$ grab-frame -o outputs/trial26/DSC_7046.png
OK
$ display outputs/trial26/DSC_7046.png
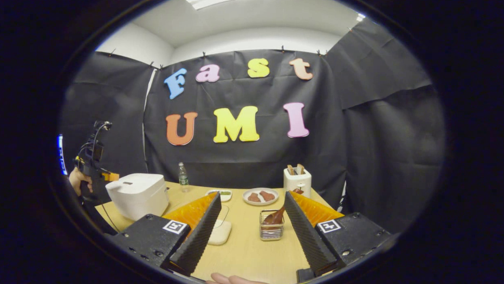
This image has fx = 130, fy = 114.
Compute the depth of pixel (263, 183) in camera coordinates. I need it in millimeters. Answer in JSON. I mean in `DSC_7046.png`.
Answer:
{"estimate_mm": 929}
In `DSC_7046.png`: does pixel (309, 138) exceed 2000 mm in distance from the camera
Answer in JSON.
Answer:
{"estimate": false}
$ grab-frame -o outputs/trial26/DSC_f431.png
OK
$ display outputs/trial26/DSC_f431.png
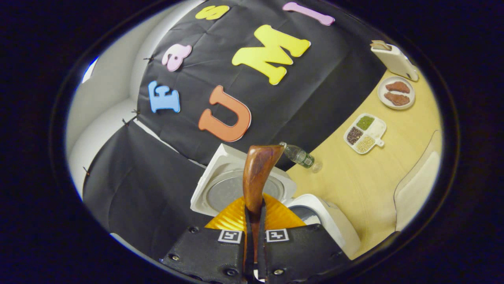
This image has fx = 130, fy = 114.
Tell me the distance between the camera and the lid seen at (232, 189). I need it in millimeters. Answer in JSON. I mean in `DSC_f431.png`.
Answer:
{"estimate_mm": 250}
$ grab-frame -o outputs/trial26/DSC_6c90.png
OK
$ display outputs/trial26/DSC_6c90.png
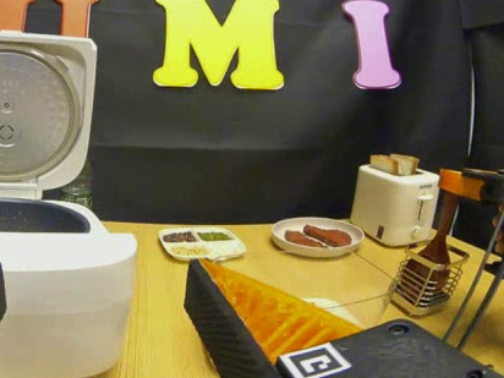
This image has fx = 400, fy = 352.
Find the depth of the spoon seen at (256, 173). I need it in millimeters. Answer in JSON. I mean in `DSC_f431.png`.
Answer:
{"estimate_mm": 97}
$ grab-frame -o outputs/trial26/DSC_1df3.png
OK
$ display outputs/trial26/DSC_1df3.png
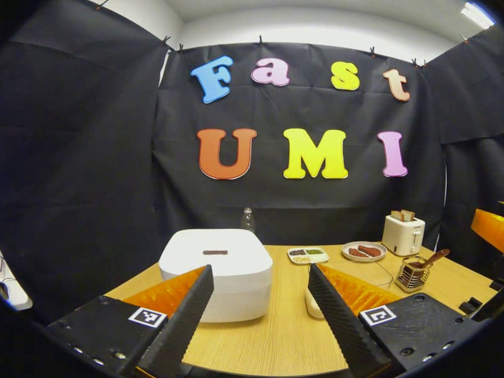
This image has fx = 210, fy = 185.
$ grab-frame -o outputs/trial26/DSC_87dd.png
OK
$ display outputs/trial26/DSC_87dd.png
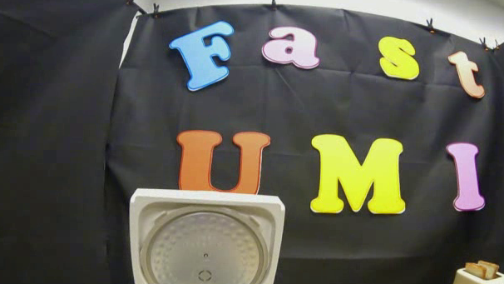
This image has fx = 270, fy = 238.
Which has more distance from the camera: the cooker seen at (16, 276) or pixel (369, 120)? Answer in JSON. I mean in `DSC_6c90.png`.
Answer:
{"estimate": "pixel (369, 120)"}
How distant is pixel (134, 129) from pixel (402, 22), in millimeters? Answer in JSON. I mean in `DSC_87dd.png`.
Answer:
{"estimate_mm": 1297}
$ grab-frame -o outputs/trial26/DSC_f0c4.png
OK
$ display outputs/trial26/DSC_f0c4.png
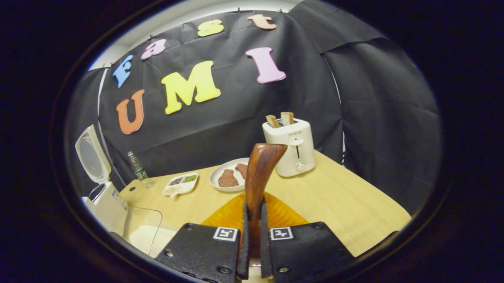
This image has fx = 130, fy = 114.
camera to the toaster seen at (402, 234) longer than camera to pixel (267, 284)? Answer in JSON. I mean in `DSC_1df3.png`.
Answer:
{"estimate": true}
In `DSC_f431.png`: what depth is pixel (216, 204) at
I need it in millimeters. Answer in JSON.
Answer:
{"estimate_mm": 257}
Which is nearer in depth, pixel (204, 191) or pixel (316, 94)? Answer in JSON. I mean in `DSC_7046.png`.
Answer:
{"estimate": "pixel (204, 191)"}
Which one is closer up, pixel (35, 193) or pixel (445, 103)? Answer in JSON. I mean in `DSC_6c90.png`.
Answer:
{"estimate": "pixel (35, 193)"}
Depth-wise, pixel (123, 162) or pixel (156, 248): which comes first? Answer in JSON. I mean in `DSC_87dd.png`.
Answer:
{"estimate": "pixel (156, 248)"}
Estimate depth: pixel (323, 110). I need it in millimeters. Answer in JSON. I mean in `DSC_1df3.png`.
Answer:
{"estimate_mm": 959}
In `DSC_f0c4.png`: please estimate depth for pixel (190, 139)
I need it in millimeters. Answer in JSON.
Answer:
{"estimate_mm": 644}
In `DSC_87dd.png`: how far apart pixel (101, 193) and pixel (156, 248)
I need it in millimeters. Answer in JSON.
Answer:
{"estimate_mm": 610}
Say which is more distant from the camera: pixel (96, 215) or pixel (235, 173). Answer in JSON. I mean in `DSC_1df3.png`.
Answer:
{"estimate": "pixel (235, 173)"}
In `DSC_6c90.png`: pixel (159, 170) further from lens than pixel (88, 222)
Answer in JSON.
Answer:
{"estimate": true}
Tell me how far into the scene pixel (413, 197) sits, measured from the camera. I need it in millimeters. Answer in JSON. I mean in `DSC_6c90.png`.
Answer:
{"estimate_mm": 752}
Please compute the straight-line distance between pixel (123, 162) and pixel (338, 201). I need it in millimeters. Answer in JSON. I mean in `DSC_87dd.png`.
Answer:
{"estimate_mm": 762}
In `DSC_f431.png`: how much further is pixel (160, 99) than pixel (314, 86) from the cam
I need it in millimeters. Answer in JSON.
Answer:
{"estimate_mm": 170}
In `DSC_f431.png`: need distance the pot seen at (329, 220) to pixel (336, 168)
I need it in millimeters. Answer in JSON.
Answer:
{"estimate_mm": 333}
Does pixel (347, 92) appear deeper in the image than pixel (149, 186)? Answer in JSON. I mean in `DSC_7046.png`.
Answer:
{"estimate": true}
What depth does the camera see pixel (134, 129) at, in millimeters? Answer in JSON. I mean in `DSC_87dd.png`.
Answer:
{"estimate_mm": 920}
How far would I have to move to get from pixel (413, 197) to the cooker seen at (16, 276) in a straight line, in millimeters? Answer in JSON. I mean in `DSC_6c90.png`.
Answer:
{"estimate_mm": 715}
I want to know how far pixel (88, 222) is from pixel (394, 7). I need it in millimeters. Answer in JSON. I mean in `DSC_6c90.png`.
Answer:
{"estimate_mm": 1034}
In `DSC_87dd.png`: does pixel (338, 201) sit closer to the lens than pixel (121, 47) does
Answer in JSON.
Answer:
{"estimate": true}
